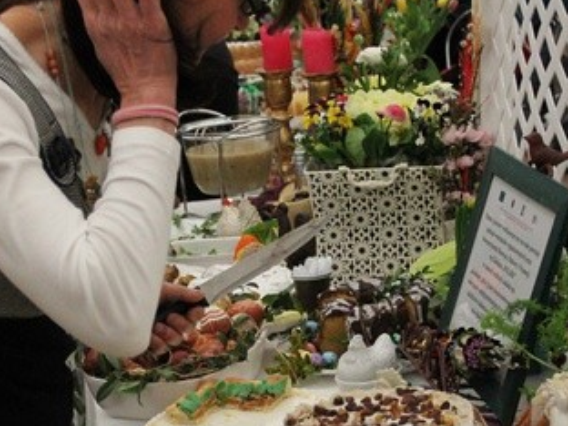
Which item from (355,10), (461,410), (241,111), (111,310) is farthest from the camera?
(241,111)

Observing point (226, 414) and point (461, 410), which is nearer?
point (461, 410)

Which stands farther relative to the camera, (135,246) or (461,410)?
(461,410)

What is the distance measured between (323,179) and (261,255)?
26.0 inches

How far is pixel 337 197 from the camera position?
81.7 inches

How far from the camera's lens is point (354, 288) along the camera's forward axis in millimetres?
1851

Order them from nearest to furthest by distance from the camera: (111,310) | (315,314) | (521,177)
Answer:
(111,310) → (521,177) → (315,314)

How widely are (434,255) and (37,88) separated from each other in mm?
953

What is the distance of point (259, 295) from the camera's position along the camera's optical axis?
2.08m

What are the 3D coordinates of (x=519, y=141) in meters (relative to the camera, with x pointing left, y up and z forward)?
(-0.34, 0.10, 1.89)

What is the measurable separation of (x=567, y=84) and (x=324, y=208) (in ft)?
1.83

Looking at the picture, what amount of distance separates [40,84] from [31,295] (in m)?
0.21

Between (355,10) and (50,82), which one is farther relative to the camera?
(355,10)

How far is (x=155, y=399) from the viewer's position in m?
1.64

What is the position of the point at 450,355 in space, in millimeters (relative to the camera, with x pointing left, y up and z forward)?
(-196, -169, 1512)

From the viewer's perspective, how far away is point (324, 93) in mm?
2631

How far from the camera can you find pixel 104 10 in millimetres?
1089

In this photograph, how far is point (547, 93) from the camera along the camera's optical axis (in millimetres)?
1717

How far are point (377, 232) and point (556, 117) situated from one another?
0.48m

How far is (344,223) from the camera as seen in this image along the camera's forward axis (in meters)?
2.08

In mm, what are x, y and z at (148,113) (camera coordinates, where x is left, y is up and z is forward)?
(115, 84, 1081)

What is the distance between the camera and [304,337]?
182 cm

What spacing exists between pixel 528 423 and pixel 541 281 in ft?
0.75
